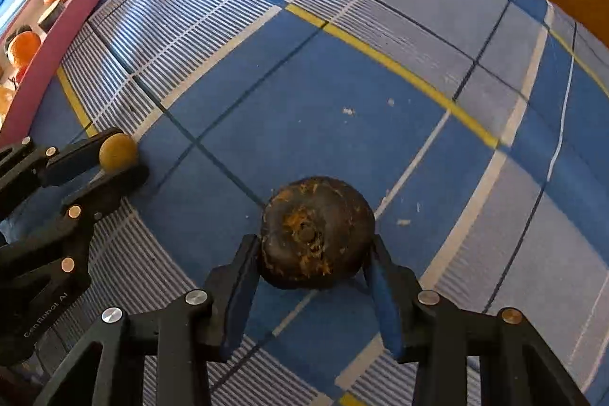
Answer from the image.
> Which would turn out longer in real life, the dark brown wrinkled fruit located at [316, 239] or the tan fruit located at [117, 152]?
[A] the tan fruit
[B] the dark brown wrinkled fruit
B
> right or left: where does the tan fruit located at [117, 152] have to go to get to the dark brown wrinkled fruit located at [316, 239]?
[A] right
[B] left
A
> Relative to the photo, should the tan fruit located at [117, 152] be pushed down or up so it arrives at the dark brown wrinkled fruit located at [316, 239]?
[A] up
[B] down
B
